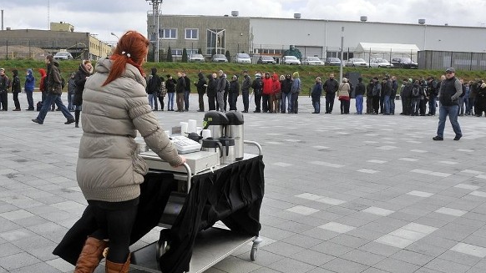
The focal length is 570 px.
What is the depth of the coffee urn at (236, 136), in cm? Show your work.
Edge pixels: (234, 110), (239, 160)
Real size ≈ 40.7 cm
Size in the image = √((239 − 234)² + (160 − 110)²) = 50 px
Depth = focal length × real size / size in the image = 570 × 40.7 / 50 = 464.0 cm
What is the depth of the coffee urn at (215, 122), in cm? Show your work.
Edge pixels: (215, 110), (215, 138)
Real size ≈ 22.2 cm
Size in the image = 138 − 110 = 28 px
Depth = focal length × real size / size in the image = 570 × 22.2 / 28 = 451.9 cm
